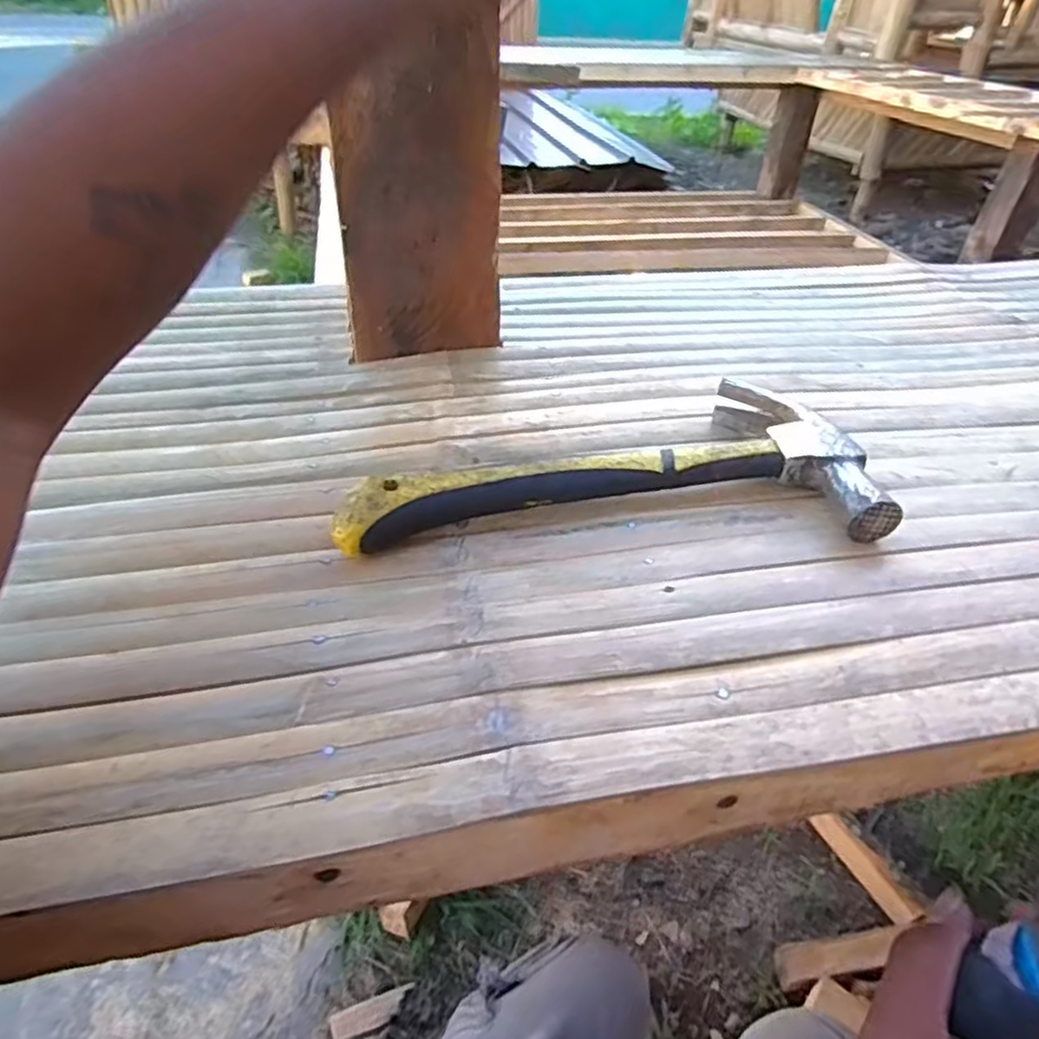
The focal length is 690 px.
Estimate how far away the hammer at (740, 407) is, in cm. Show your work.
Edge pixels: (329, 526), (903, 511)
True size across the view ≈ 28.4 cm
Size in the image = √((903 - 329)² + (526 - 511)²) = 574 px
Depth = focal length × true size / size in the image = 690 × 28.4 / 574 = 34.1 cm
